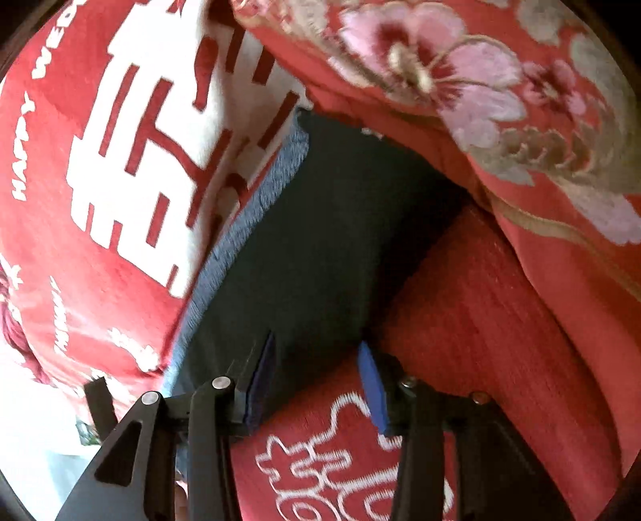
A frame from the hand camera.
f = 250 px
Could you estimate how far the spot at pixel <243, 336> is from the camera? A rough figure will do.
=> Estimated at 18 cm.
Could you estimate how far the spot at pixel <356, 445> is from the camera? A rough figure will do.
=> Estimated at 12 cm.
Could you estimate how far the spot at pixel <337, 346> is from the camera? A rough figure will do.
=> Estimated at 13 cm.
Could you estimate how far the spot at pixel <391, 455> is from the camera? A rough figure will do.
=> Estimated at 10 cm.
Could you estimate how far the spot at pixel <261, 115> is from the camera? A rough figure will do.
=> Estimated at 22 cm.
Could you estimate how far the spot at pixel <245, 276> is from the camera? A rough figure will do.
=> Estimated at 19 cm.
